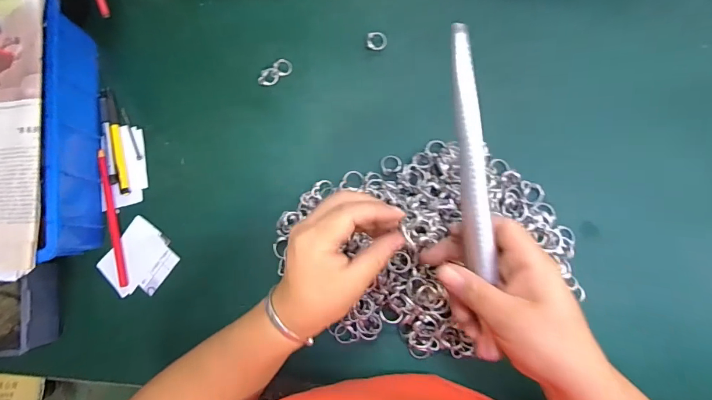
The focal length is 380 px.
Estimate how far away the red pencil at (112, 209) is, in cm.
44.9
